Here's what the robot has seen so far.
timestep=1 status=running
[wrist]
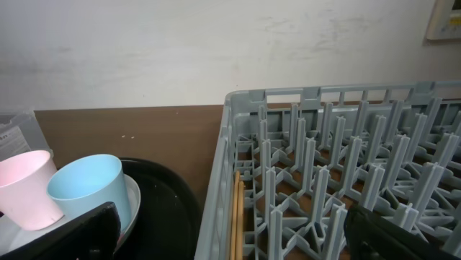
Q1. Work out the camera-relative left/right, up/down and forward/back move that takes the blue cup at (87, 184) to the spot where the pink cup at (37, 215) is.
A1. left by 0.061 m, down by 0.038 m, back by 0.001 m

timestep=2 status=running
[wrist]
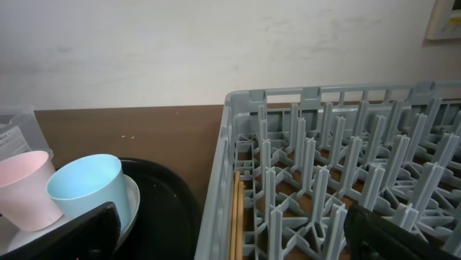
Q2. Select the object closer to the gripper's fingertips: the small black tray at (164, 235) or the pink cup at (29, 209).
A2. the small black tray

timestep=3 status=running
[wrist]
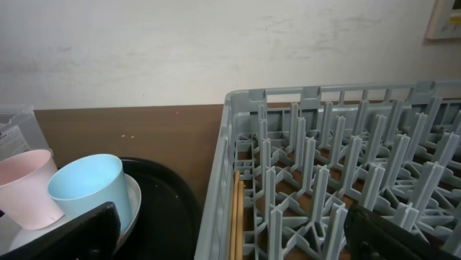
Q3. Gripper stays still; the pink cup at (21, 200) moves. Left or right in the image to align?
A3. right

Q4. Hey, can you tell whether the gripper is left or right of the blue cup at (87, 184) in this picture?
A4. right

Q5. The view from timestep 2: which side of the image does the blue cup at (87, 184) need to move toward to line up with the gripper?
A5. right

